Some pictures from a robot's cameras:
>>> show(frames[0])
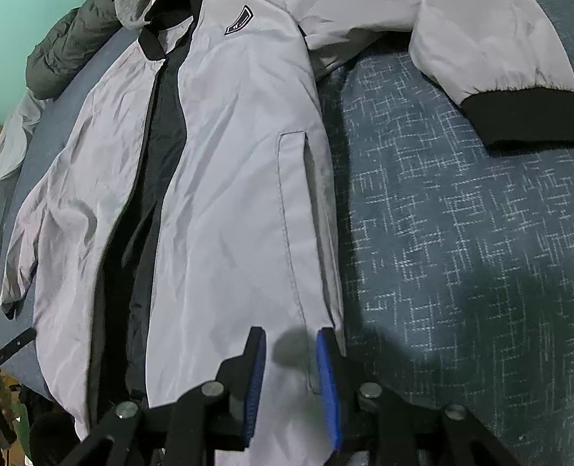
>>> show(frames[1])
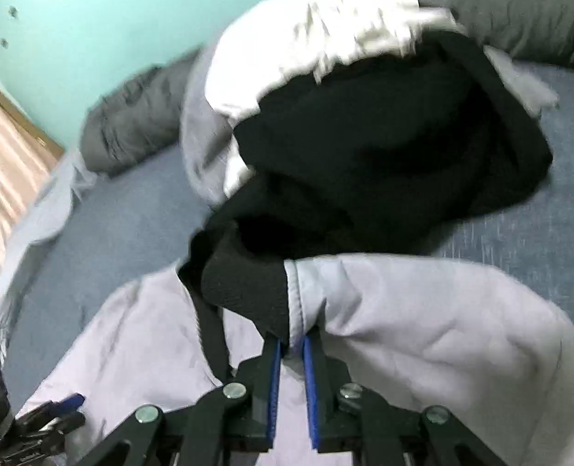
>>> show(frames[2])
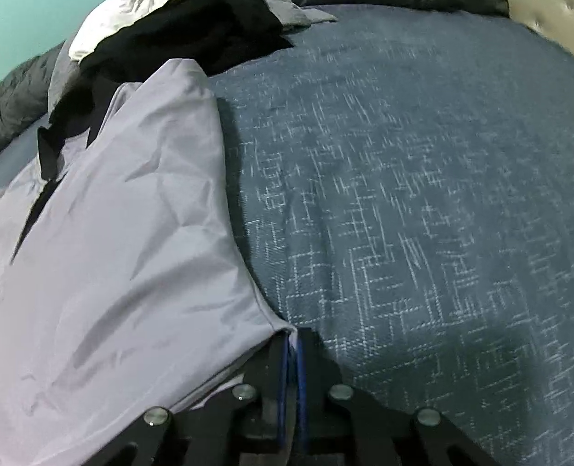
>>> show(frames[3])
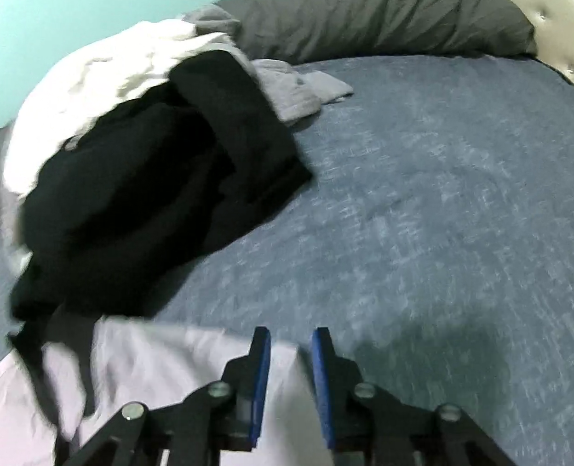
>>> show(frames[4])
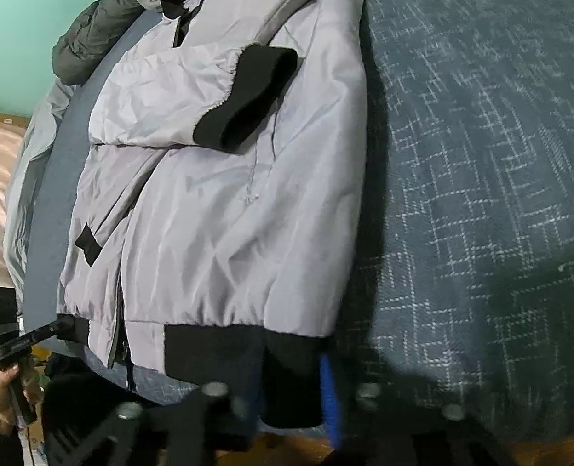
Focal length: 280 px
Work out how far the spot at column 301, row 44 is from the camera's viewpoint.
0.176m
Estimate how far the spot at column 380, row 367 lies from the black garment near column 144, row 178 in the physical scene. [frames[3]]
0.222m
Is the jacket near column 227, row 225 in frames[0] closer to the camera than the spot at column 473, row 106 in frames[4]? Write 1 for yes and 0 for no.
0
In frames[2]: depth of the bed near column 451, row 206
0.131m
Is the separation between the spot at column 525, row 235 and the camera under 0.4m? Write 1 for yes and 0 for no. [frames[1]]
1
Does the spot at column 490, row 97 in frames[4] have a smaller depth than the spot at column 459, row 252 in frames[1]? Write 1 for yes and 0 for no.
1
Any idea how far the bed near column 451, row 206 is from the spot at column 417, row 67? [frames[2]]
0.208m
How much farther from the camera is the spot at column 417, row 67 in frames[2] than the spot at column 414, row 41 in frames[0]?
0.081m
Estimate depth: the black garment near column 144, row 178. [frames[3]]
0.204m
